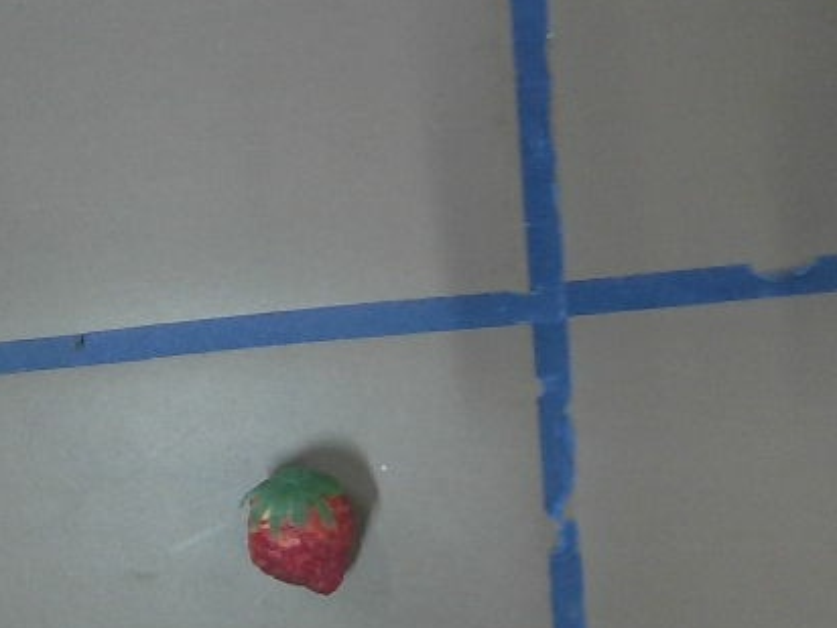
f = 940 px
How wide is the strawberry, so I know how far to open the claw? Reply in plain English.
It measures about 1.2 inches.
